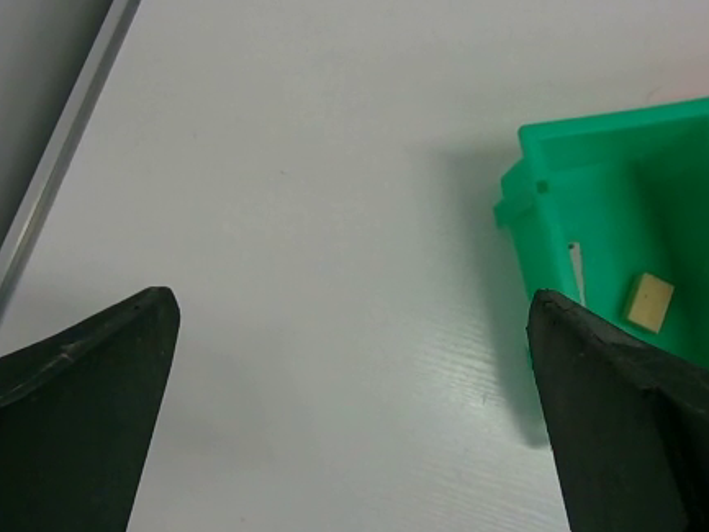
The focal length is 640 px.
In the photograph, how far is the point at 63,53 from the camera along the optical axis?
44.9cm

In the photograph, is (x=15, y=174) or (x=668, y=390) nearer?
(x=668, y=390)

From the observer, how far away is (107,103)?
0.40 meters

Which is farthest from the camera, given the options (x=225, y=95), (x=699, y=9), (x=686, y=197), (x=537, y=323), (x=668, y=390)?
(x=699, y=9)

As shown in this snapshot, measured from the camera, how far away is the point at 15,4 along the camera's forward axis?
395 mm

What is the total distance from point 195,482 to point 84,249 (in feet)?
0.49

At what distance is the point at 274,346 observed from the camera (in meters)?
0.38

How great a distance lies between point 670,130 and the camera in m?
0.35

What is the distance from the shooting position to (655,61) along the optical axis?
424 mm

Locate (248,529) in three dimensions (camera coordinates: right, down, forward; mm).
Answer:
(-59, 145, 362)

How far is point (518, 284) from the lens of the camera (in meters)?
0.39

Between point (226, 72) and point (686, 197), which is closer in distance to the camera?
point (686, 197)

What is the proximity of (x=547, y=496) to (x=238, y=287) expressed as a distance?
0.716 feet

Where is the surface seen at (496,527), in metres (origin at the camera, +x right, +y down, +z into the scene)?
(0.081, 0.149, 0.369)

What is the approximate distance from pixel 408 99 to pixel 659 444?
1.164ft

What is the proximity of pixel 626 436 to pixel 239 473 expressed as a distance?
1.007 feet

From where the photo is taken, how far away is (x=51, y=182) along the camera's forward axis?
401 millimetres

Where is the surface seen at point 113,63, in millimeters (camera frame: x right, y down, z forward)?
(-158, -133, 416)

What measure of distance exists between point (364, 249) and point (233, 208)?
0.08 meters

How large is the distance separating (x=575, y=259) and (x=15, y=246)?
1.119 ft

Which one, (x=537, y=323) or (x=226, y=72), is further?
(x=226, y=72)

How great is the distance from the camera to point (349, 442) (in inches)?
14.68

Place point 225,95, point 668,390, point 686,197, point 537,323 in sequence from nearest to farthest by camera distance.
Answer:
point 668,390, point 537,323, point 686,197, point 225,95
